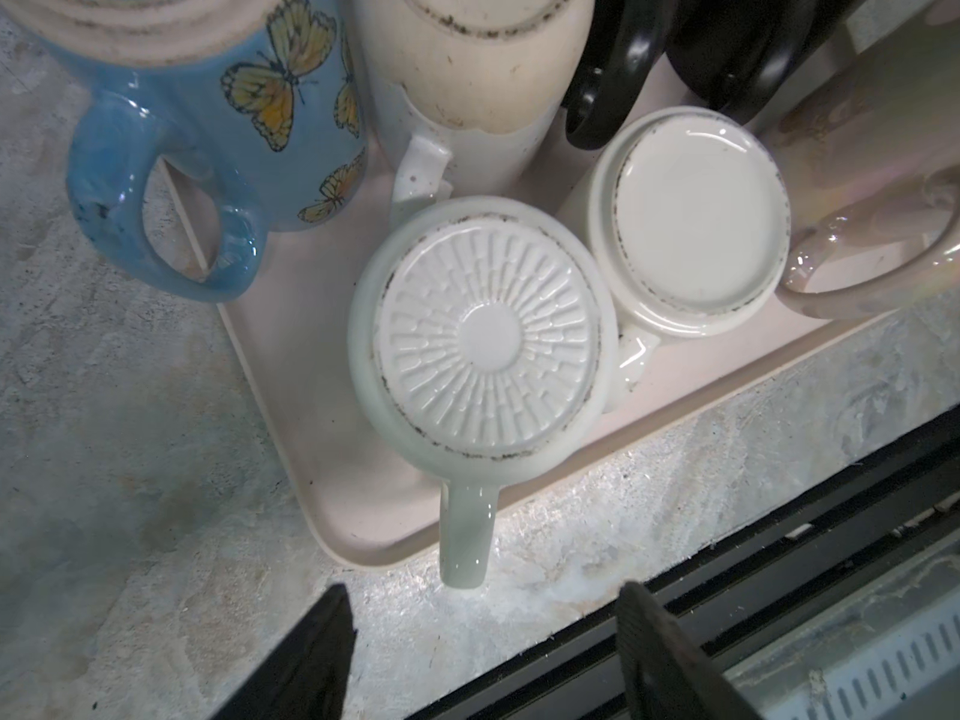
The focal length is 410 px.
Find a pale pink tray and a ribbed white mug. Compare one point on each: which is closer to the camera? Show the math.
Pale pink tray: at (314, 449), depth ≈ 20.3 cm
Ribbed white mug: at (488, 336), depth ≈ 13.0 cm
Comparison: 13.0 < 20.3
Closer to the camera: ribbed white mug
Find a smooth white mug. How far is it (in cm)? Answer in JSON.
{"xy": [699, 206], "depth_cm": 14.8}
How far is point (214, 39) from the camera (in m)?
0.099
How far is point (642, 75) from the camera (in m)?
0.154
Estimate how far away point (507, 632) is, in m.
0.217
